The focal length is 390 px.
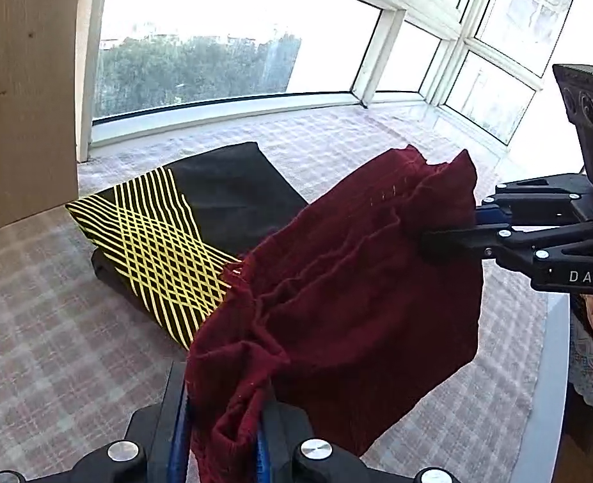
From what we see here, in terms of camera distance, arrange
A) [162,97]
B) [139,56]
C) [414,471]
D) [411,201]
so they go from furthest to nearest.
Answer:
[162,97] > [139,56] > [414,471] > [411,201]

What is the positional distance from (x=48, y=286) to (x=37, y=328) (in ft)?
0.17

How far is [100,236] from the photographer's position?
32.9 cm

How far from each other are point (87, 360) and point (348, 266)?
0.25 m

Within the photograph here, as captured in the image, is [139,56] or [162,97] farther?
[162,97]

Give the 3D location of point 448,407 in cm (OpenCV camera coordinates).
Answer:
(17.6, 17.6, 38.9)

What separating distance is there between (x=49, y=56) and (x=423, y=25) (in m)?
1.29

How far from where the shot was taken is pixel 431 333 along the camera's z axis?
0.17 meters

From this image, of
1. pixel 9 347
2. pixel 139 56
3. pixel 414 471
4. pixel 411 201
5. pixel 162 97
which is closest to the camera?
pixel 411 201

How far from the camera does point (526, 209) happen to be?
0.22 meters

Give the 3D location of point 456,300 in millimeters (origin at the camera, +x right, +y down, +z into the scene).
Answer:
(84, 29, 191)

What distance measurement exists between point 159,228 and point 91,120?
0.809 feet

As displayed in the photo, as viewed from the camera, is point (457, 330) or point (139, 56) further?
point (139, 56)

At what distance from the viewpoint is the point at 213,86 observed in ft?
2.29

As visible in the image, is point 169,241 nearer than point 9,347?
No

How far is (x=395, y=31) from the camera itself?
1027 mm

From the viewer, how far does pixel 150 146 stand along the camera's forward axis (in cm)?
57.2

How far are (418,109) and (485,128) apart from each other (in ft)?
1.47

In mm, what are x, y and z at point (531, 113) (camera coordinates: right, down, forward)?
(1091, -584, 1492)

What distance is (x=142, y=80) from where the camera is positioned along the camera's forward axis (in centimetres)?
56.0

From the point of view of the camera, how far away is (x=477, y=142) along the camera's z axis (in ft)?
4.85

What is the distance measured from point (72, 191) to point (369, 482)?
0.46 metres

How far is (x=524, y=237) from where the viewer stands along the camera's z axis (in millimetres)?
176
